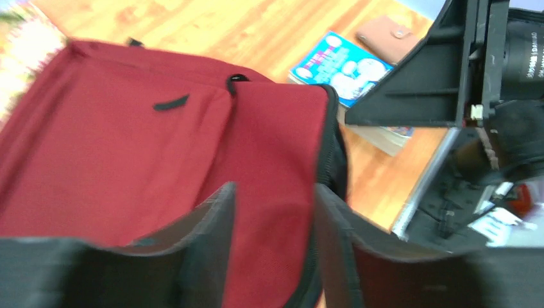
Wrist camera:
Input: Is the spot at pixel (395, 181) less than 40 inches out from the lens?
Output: yes
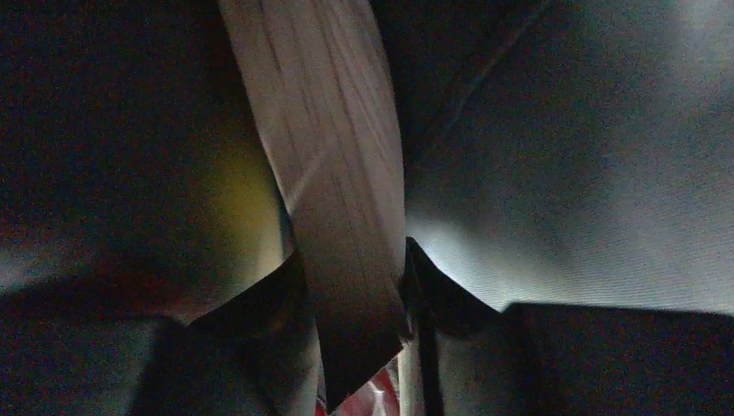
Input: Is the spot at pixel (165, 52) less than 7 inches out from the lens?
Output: yes
